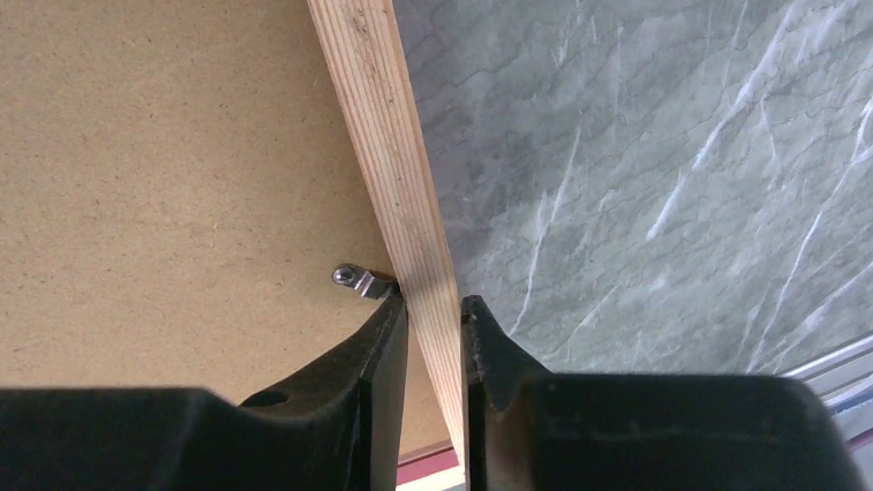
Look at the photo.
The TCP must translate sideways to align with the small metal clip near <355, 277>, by 0.025 m to the left.
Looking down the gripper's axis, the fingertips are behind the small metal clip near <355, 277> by 0.009 m.
